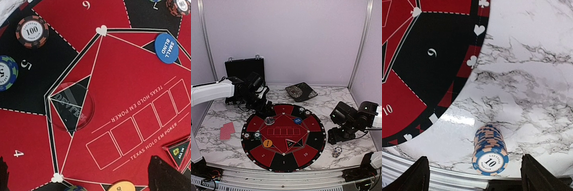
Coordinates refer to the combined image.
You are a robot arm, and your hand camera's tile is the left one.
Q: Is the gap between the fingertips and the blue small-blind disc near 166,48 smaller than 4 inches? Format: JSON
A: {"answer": false}
